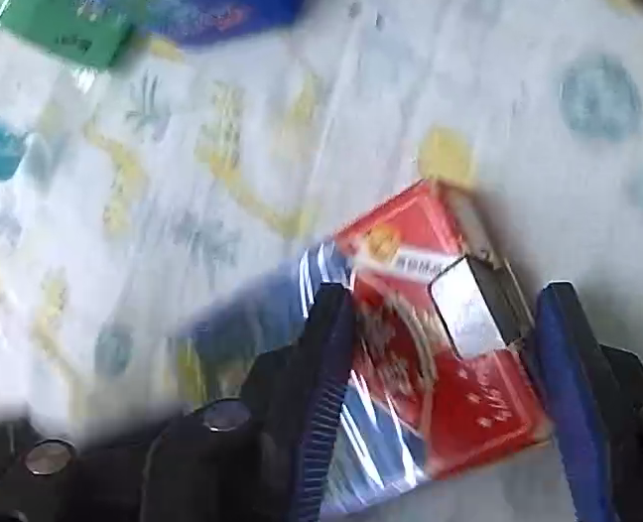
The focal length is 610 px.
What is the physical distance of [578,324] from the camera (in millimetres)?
96

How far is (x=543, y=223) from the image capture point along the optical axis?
12.3 cm

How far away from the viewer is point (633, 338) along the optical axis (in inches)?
4.37

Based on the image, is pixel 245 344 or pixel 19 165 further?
pixel 19 165

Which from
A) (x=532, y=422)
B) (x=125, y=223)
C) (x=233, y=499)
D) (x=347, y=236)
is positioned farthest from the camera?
(x=125, y=223)

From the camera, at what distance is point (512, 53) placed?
0.130 m

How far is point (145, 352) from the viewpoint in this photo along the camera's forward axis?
0.187 m

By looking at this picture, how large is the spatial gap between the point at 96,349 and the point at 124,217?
0.046 m

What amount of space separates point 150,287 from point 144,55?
84mm

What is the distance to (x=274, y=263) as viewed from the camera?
0.530 feet

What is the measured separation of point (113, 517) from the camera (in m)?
0.074

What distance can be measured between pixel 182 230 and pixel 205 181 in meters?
0.017

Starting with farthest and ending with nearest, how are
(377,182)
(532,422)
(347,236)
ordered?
(377,182), (347,236), (532,422)

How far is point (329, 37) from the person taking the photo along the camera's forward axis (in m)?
0.159

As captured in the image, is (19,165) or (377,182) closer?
(377,182)

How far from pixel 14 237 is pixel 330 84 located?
0.556 feet

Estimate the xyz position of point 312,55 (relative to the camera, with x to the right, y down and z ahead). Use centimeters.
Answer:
(-0.4, -5.6, 16.2)

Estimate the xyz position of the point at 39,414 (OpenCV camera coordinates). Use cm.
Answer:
(-11.2, 6.4, 22.0)

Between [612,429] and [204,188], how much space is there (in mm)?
137

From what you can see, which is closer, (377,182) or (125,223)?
(377,182)

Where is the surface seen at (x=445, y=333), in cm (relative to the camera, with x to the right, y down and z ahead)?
(2.2, 1.3, 10.8)

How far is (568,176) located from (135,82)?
0.511 ft

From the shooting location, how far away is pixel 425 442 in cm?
10.9
